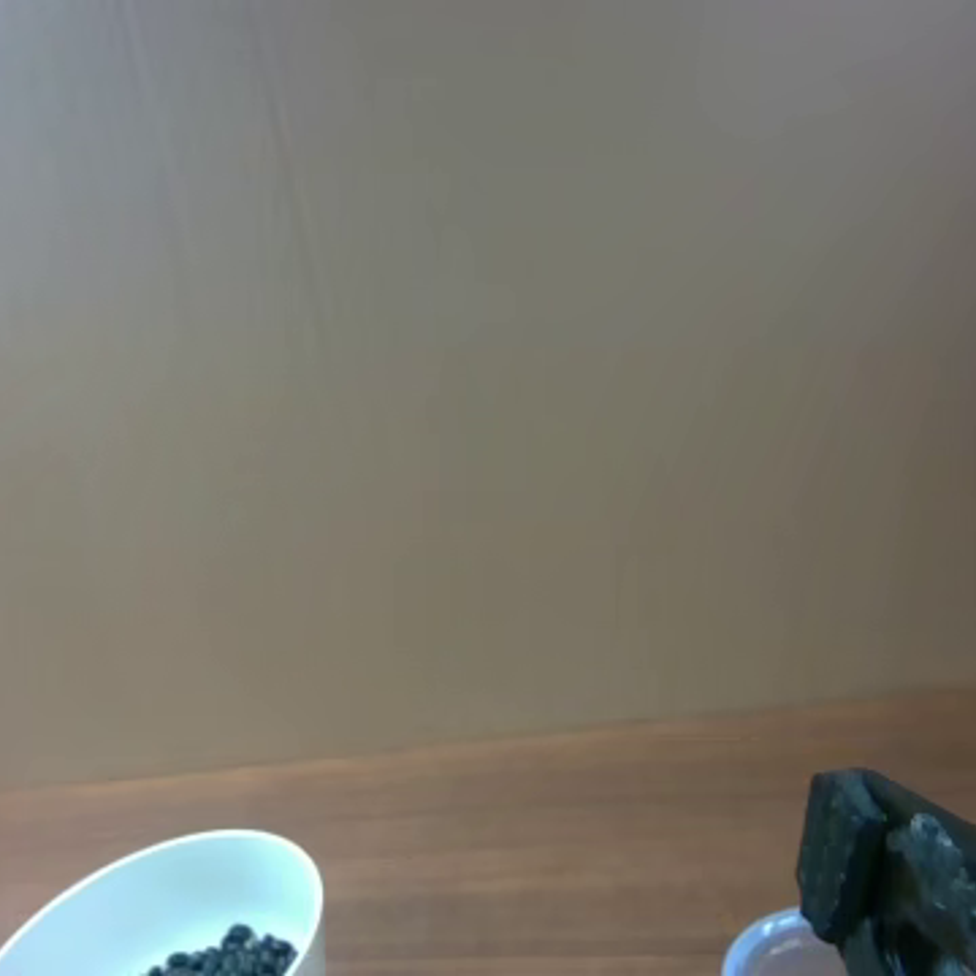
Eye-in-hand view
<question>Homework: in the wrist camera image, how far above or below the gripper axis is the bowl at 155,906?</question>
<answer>Down: 0.334 metres.</answer>
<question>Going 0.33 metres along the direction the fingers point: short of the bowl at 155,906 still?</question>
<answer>No.</answer>
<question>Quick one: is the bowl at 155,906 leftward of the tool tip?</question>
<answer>Yes.</answer>
